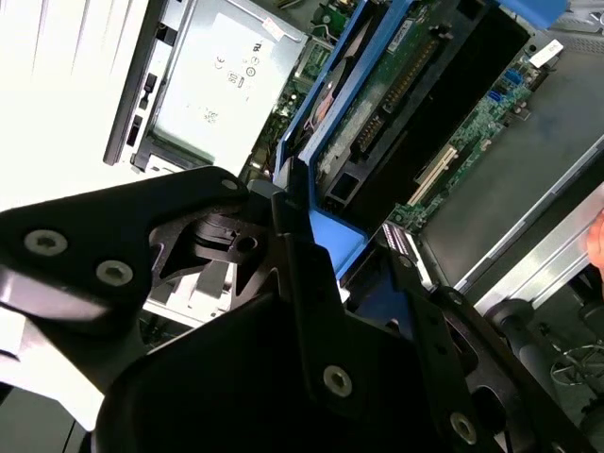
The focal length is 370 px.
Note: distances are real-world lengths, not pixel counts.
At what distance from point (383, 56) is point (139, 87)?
20.1cm

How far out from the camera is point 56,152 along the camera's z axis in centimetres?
46.9

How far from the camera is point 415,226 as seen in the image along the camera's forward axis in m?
0.504

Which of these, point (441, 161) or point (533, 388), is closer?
point (533, 388)

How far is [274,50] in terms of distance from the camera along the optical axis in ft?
0.864

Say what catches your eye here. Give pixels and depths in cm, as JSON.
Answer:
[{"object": "disk", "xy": [444, 85], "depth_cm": 11.5}]

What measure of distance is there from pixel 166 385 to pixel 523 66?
472 mm

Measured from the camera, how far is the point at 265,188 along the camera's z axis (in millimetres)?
127

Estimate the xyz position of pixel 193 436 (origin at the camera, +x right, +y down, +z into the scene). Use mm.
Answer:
(-16, 31, 54)

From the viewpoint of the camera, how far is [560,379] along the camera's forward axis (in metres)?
1.777

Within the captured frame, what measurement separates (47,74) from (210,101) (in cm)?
27.1

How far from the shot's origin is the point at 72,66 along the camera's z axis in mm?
415

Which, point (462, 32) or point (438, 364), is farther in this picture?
point (462, 32)

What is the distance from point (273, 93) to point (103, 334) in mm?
244

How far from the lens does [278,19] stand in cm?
25.3

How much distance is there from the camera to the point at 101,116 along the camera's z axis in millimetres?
275

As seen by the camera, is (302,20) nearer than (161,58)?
No

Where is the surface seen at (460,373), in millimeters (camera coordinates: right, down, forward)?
(36, 33, 83)
